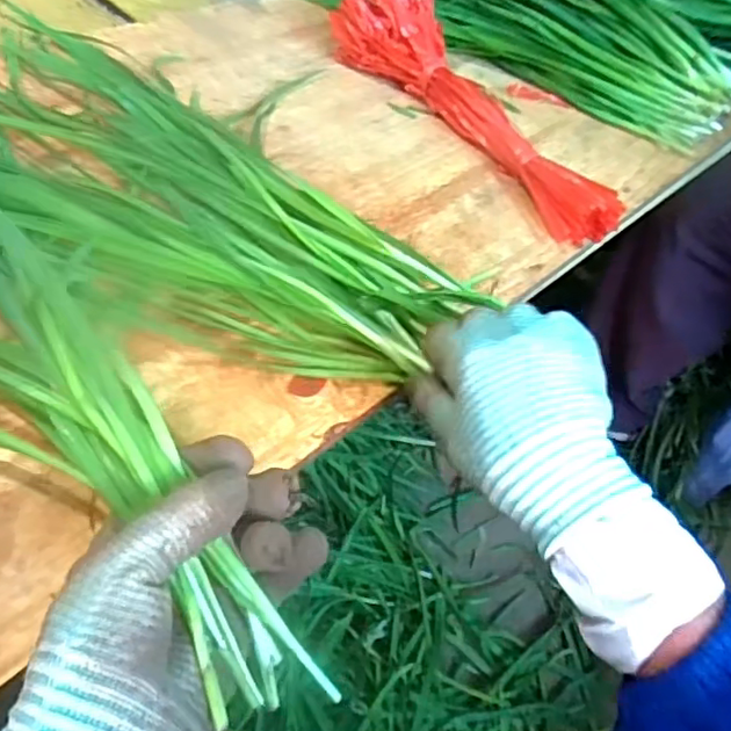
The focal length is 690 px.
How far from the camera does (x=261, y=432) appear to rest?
1.240 feet

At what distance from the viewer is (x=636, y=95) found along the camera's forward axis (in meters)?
0.66

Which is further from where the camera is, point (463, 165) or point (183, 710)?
point (463, 165)

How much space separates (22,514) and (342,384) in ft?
0.57

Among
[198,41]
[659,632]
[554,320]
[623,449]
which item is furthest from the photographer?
[623,449]

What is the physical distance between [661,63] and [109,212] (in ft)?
1.77

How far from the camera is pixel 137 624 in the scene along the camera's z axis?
9.55 inches

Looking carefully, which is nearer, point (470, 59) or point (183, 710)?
point (183, 710)

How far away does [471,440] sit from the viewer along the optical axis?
0.32m

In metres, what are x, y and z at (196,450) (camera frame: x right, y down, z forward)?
(-0.073, 0.037, 0.303)

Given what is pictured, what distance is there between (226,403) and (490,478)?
0.508ft

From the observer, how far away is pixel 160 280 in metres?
0.42

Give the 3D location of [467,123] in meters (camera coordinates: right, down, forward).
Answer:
(0.087, -0.207, 0.588)

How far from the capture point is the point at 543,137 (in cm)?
63.5

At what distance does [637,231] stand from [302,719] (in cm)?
75.0

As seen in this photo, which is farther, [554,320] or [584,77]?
[584,77]

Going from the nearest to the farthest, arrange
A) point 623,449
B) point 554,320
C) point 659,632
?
point 659,632
point 554,320
point 623,449

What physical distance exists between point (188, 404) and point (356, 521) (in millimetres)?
671

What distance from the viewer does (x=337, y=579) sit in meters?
0.97

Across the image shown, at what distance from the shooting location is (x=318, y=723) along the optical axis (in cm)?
82.0

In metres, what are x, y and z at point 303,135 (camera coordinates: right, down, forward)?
(-0.051, -0.191, 0.573)

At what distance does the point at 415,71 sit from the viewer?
2.011 feet

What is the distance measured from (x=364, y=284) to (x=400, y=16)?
31.1 cm
